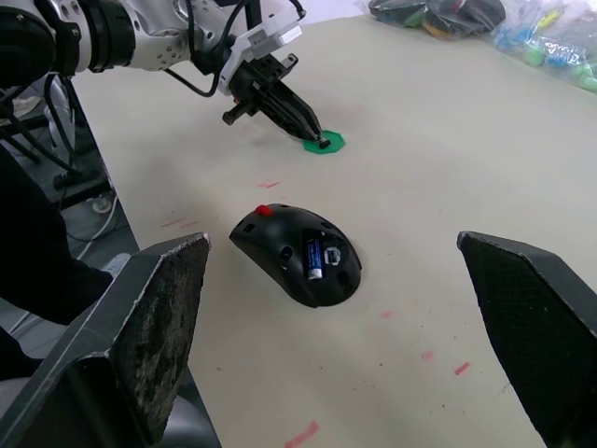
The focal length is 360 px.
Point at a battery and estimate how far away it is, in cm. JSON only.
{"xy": [313, 246], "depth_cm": 25.4}
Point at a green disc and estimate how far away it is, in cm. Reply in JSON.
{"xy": [337, 140], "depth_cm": 40.8}
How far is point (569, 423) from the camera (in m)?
0.063
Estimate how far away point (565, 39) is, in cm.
55.8
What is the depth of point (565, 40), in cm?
55.8
